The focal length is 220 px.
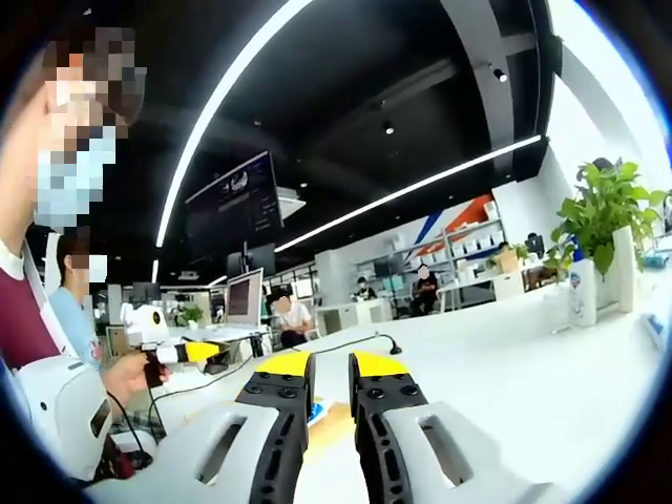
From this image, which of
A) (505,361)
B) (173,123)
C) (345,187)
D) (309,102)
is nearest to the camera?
(505,361)

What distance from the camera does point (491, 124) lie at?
2.758 m

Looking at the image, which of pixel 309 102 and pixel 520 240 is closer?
pixel 309 102

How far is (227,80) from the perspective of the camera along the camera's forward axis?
4.085 feet

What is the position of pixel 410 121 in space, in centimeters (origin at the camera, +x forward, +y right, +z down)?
(292.4, 124.2, -210.6)

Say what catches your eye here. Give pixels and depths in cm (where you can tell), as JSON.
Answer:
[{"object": "toothpaste", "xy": [315, 411]}, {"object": "small board", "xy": [333, 420], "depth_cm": 26.9}, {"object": "green plant", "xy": [608, 226]}, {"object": "white bottle", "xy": [580, 294]}]

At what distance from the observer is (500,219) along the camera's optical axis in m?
4.351

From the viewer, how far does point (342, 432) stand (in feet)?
0.775

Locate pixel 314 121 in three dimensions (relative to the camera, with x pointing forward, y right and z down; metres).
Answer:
(2.793, -0.249, -1.910)

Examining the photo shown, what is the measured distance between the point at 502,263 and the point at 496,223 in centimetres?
283.6

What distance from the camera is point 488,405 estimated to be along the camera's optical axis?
7.64 inches

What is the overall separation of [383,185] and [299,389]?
503.0 centimetres

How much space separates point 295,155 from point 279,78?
1.505 m

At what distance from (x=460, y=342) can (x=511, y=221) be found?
5466mm

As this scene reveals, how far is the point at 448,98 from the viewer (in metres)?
2.405

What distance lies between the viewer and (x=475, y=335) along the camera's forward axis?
52.1 cm

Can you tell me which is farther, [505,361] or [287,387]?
[505,361]

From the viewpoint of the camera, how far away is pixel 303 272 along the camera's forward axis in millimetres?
6524
